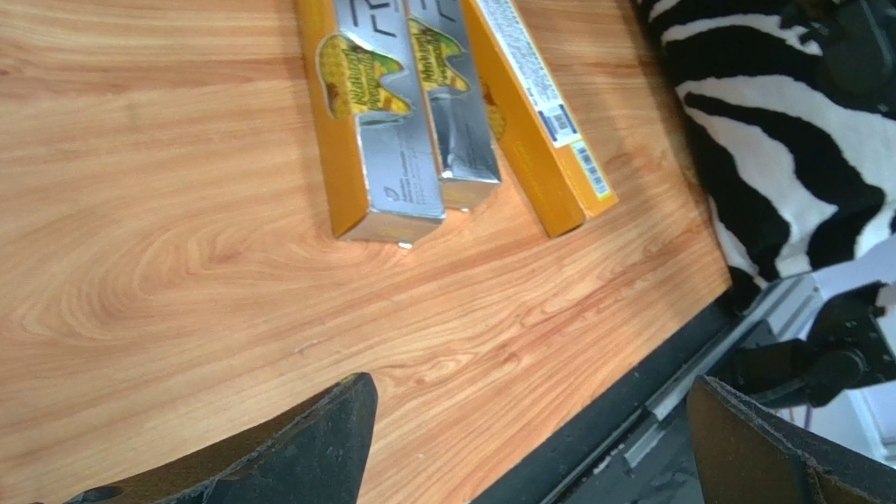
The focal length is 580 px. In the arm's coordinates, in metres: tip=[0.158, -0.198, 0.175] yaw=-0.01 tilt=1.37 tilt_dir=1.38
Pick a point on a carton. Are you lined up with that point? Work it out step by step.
Carton: pixel (370, 113)
Going straight down, the gripper lands at: (287, 468)
Error right in the image ~ -0.008 m (measured parallel to the ground, though from here the point appears right of the landing spot)
Error up in the image ~ 0.179 m
Image right, in the arm's axes = (cos(yaw), sin(yaw)) = (cos(-0.01), sin(-0.01)) = (1.000, -0.010)
Image up, in the arm's axes = (-sin(yaw), cos(yaw)) = (0.010, 1.000)
Move = error right * image right + error up * image up = -0.008 * (1.000, -0.010) + 0.179 * (0.010, 1.000) = (-0.006, 0.179) m
Target = tip + move = (0.158, -0.198) + (-0.006, 0.179) = (0.152, -0.019) m
Length of the move = sqrt((-0.006)**2 + 0.179**2) = 0.179 m
Lined up (within 0.02 m)? 0.179 >= 0.02, so no
